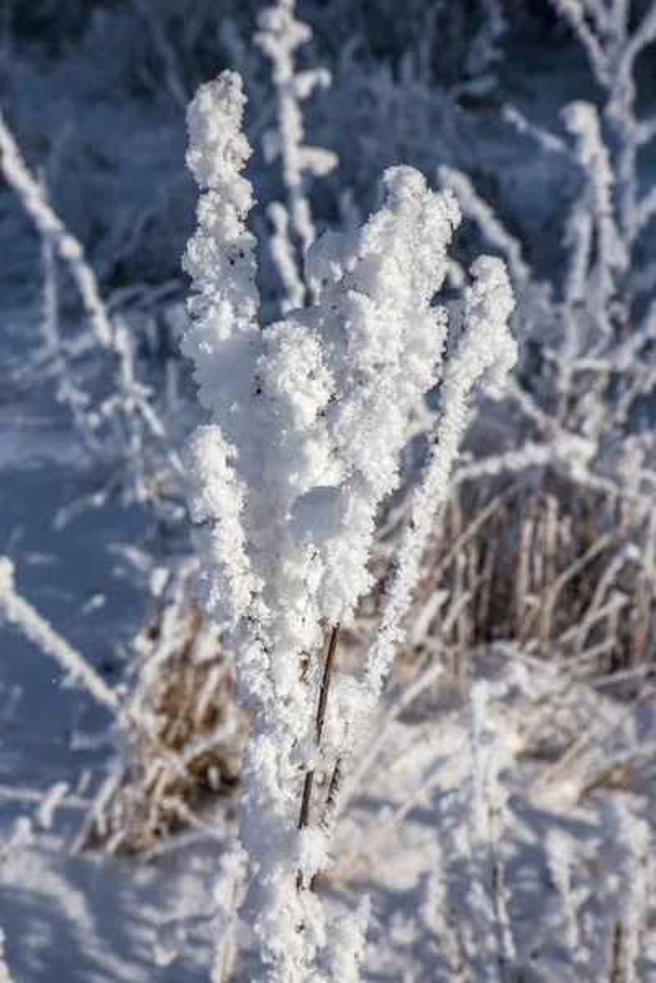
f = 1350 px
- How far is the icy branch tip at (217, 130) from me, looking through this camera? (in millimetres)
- 601 millimetres
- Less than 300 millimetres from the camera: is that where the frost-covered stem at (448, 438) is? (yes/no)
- no
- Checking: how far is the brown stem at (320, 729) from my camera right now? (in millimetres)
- 657 millimetres
